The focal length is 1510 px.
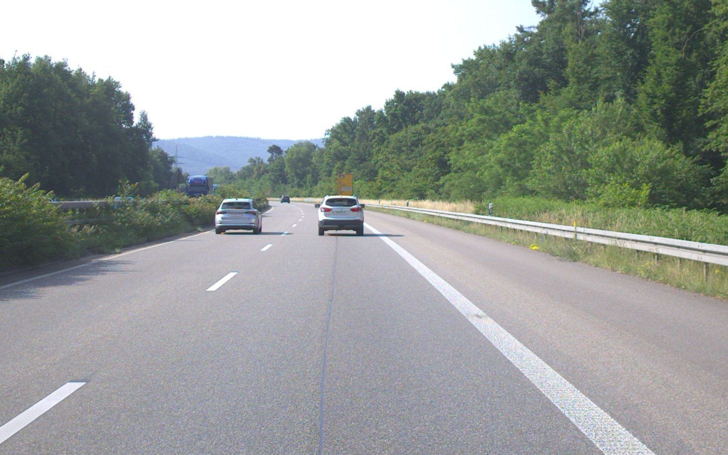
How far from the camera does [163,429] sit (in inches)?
389

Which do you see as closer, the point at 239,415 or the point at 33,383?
the point at 239,415

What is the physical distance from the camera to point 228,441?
9.42 metres

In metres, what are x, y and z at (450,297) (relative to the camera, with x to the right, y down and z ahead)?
(1.30, 1.04, 22.74)

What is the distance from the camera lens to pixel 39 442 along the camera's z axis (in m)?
9.38

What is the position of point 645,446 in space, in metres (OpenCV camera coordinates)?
(1.74, 1.34, 9.30)

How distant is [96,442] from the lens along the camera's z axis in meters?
9.29

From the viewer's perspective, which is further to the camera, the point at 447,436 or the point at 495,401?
the point at 495,401

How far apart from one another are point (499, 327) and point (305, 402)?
6606 mm

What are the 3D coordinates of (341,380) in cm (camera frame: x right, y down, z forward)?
(-19, 127, 1256)

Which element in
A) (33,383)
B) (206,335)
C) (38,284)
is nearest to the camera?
(33,383)

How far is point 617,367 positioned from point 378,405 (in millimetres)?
3314

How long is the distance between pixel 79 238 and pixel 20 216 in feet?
18.9

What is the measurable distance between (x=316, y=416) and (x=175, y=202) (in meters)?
52.5

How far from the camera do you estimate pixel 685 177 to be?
252 ft

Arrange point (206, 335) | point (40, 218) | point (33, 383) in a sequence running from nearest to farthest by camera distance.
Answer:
point (33, 383) → point (206, 335) → point (40, 218)

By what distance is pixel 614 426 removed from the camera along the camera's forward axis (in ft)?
33.2

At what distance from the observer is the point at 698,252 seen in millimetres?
26275

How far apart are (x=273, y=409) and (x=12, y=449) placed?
2.25 metres

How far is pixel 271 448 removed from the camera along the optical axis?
9174mm

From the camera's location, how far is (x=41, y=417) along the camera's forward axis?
10402mm

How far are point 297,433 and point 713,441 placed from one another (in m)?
2.64

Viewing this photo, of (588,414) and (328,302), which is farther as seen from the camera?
(328,302)
